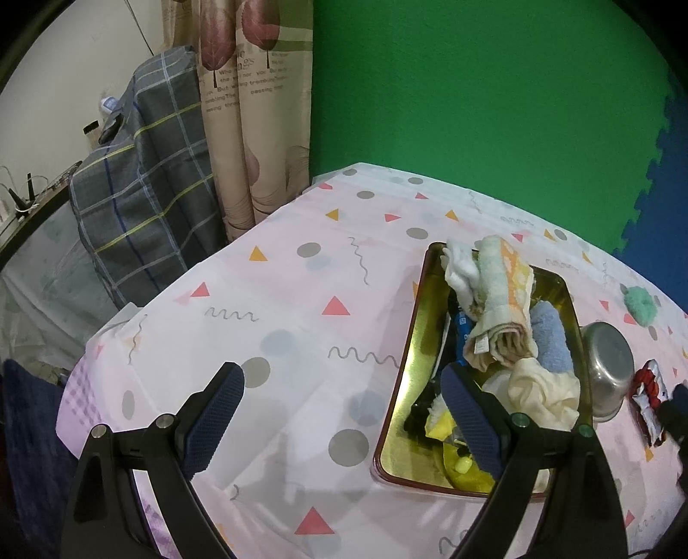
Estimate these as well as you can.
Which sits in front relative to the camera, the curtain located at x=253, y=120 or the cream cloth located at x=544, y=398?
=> cream cloth
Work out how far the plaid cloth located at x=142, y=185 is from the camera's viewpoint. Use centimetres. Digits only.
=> 44.2
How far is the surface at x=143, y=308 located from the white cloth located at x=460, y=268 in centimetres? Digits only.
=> 36.4
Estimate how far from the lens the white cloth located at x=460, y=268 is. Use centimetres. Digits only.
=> 20.6
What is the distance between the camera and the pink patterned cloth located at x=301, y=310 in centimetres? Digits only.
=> 27.3
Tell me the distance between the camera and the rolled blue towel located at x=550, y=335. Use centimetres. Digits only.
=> 18.2
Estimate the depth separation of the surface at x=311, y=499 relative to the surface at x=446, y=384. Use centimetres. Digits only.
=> 4.9
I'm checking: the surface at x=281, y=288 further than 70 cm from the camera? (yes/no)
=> no
